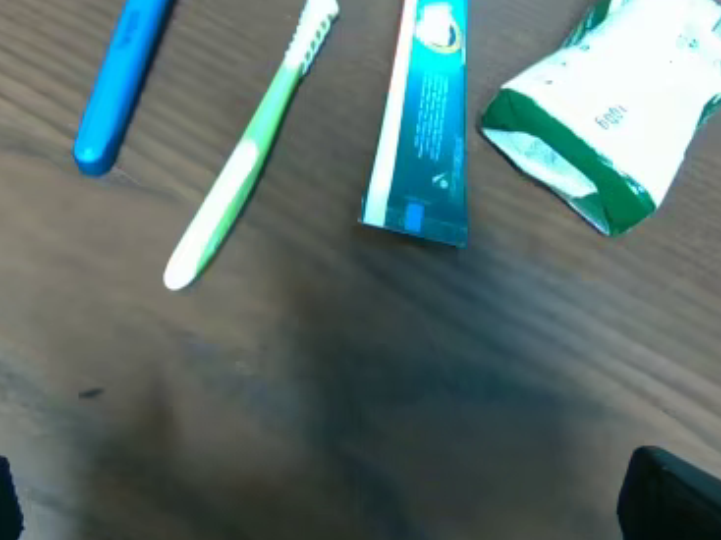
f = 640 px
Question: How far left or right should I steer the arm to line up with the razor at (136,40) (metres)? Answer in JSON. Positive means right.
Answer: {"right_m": -0.051}

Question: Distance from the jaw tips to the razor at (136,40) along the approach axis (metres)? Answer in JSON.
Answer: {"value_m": 0.137}

